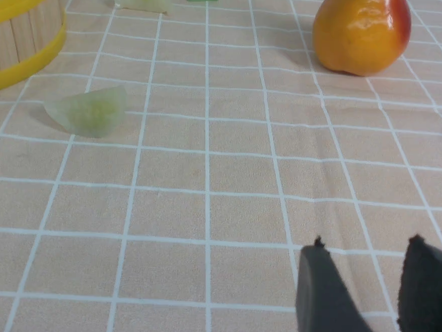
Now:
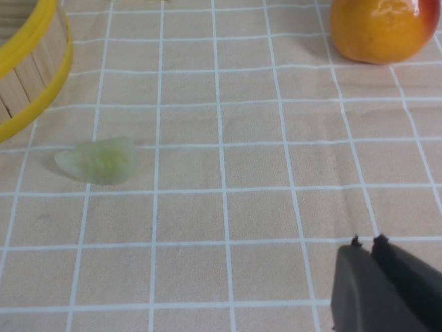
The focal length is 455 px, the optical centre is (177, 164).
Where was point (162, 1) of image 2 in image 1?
[161, 13]
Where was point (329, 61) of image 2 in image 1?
[311, 69]
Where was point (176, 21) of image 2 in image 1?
[172, 28]
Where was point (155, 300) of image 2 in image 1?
[130, 232]
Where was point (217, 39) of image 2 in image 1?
[209, 44]
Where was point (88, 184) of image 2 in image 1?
[72, 135]
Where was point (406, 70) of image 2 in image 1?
[381, 82]
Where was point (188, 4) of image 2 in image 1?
[184, 18]
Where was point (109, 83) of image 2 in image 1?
[104, 63]
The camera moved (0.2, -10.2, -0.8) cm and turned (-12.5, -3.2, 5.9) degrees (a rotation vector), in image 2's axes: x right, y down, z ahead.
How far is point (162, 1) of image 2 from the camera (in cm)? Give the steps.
Same point in image 1: (161, 13)
Lens distortion: small
With the camera's turn undone = (161, 13) rotated by (12.5, 3.2, -5.9) degrees = (164, -106)
Disparity in y = -106 - 1 = -107 px
Pixels from centre = -106 - 164 = -270 px
Depth = (focal length · move down - pixels from centre · move ahead) / disparity = (455 · (-10.2) - (-270) · (-0.8)) / (-107) = (-4641 - 216) / (-107) = -4857 / (-107) = 45.4 cm
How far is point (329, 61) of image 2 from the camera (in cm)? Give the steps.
Same point in image 1: (311, 69)
Lens distortion: small
With the camera's turn undone = (311, 69) rotated by (12.5, 3.2, -5.9) degrees = (334, -61)
Disparity in y = -61 - 61 = -122 px
Pixels from centre = -61 - 164 = -225 px
Depth = (focal length · move down - pixels from centre · move ahead) / disparity = (455 · (-10.2) - (-225) · (-0.8)) / (-122) = (-4641 - 180) / (-122) = -4821 / (-122) = 39.5 cm
